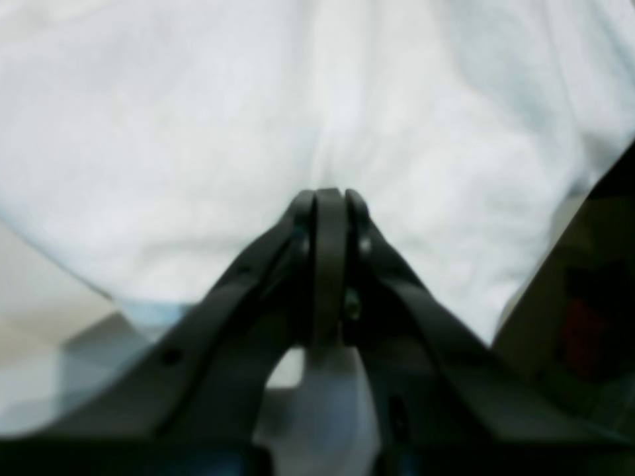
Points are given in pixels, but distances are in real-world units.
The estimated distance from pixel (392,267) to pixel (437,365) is 3.0 centimeters.
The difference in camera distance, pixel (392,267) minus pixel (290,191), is -3.4 centimeters.
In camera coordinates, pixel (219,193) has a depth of 11.3 centimeters.
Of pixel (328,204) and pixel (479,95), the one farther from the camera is pixel (479,95).
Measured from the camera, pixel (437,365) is 5.9 centimeters away.
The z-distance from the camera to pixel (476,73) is 14.2 centimeters.
